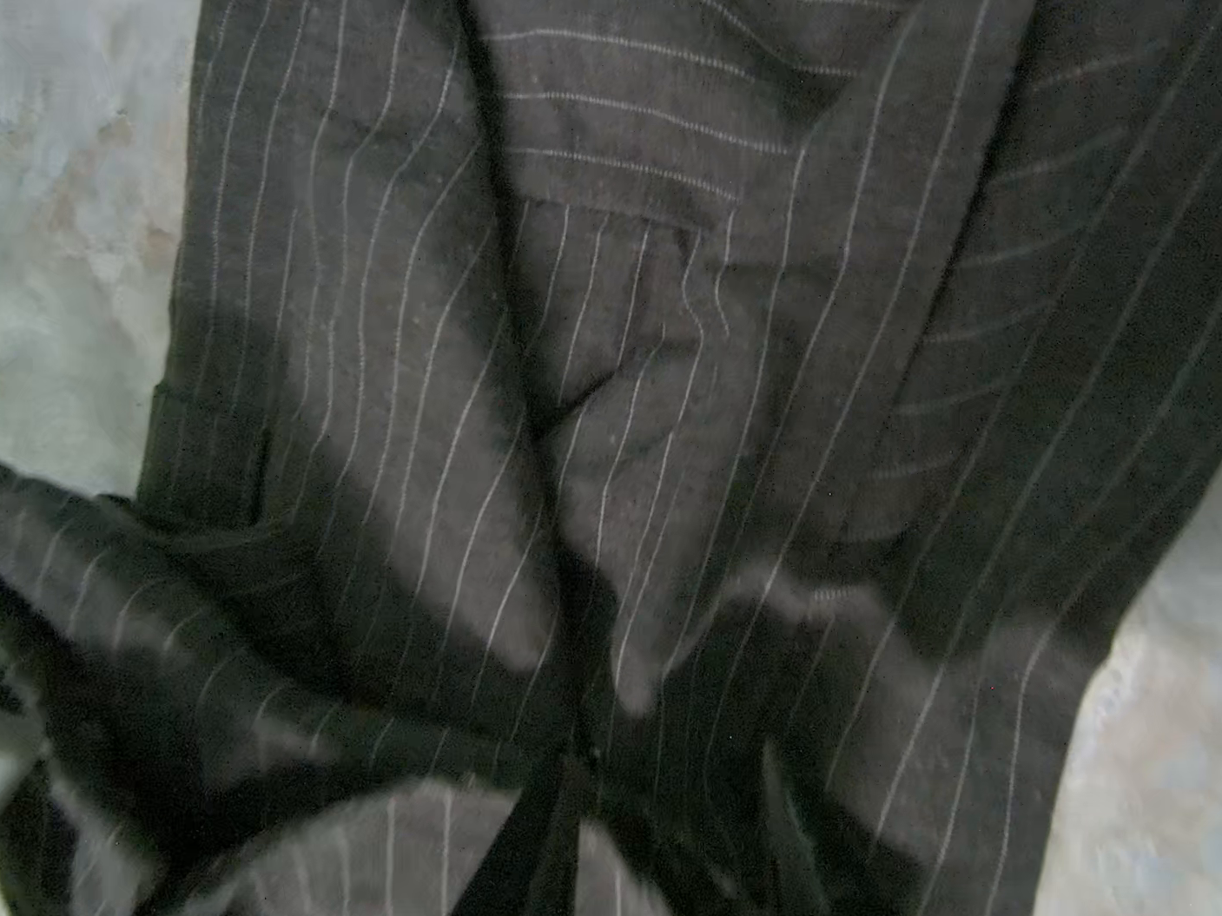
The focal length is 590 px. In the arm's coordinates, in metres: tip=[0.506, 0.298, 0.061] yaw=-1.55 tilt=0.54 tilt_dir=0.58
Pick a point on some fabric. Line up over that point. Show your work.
Fabric: pixel (744, 283)
Where the gripper would land: (697, 701)
Error right in the picture ≈ 0.009 m
Error up in the picture ≈ 0.080 m
Picture right, in the arm's axes = (cos(yaw), sin(yaw)) = (cos(-1.55), sin(-1.55)) = (0.021, -1.000)
Picture up, in the arm's axes = (-sin(yaw), cos(yaw)) = (1.000, 0.021)
Move = error right × picture right + error up × picture up = 0.009 × (0.021, -1.000) + 0.080 × (1.000, 0.021) = (0.080, -0.007) m
Target = tip + move = (0.506, 0.298) + (0.080, -0.007) = (0.586, 0.291) m
Distance to move = √(0.080² + (-0.007)²) = 0.080 m
Lined up already (within 0.02 m)? 0.080 ≥ 0.02, so no
